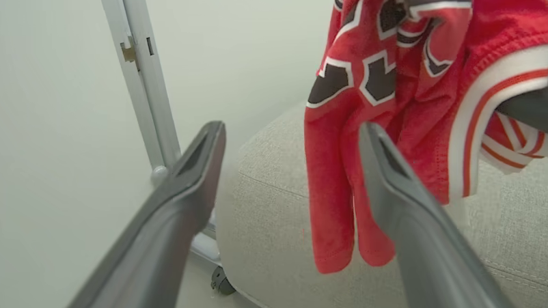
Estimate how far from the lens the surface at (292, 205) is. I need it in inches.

17 in

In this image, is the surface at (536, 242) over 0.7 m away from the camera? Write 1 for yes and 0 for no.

0

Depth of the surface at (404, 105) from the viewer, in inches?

6 in

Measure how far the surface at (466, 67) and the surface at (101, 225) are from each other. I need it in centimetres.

66 cm

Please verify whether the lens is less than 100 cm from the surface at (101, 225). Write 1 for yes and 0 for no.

1

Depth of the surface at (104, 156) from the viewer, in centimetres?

62 cm

